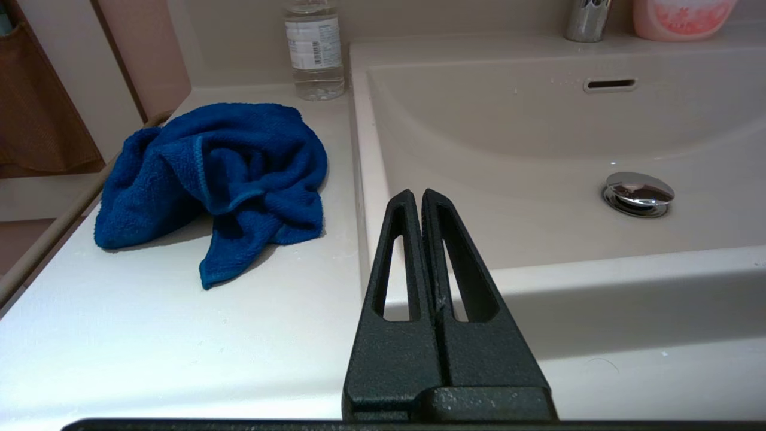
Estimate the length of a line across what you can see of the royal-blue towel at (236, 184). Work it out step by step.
Actual size ≈ 17.6 cm
Endpoints: (94, 241), (324, 149)
Size in the image = √((324 - 94)² + (241 - 149)²) = 248 px
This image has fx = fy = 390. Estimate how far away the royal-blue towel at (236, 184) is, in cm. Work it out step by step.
Depth = focal length · actual size / size in the image = 390 · 17.6 / 248 = 27.7 cm
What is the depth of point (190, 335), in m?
0.211
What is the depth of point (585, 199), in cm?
43.3
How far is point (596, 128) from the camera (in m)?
0.478
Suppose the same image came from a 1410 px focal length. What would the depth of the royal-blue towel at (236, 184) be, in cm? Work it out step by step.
Depth = focal length · actual size / size in the image = 1410 · 17.6 / 248 = 100.1 cm
